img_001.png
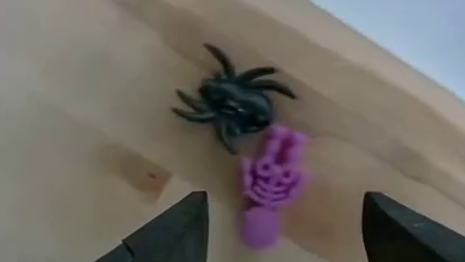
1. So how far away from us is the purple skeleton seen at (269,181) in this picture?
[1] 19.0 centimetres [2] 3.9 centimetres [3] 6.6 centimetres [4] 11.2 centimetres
4
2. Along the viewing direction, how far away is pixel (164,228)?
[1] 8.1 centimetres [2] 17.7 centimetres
1
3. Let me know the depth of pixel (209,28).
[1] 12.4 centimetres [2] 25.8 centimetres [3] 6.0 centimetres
1
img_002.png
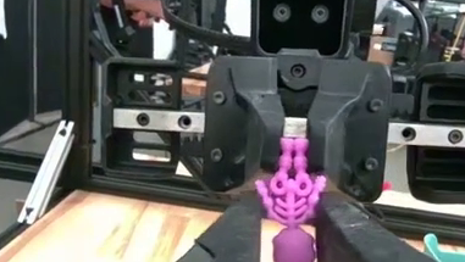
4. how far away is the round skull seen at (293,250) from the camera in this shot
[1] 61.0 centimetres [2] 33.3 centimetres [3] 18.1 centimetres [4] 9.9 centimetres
4
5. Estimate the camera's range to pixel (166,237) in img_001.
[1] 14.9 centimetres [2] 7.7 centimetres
2
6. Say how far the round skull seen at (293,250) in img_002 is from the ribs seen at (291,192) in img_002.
1.5 centimetres
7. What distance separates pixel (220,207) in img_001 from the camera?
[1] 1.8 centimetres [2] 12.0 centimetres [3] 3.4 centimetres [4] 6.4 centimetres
2
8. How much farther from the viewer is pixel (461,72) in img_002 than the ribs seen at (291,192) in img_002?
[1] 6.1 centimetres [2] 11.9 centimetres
1
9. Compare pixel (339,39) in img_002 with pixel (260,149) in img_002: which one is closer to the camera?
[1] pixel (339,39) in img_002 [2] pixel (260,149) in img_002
2
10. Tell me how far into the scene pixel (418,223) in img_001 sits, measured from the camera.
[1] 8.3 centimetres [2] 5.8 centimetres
1
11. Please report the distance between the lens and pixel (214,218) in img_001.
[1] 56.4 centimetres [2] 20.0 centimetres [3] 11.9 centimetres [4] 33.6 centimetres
3
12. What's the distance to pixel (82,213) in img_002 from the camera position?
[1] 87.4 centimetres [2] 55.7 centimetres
2
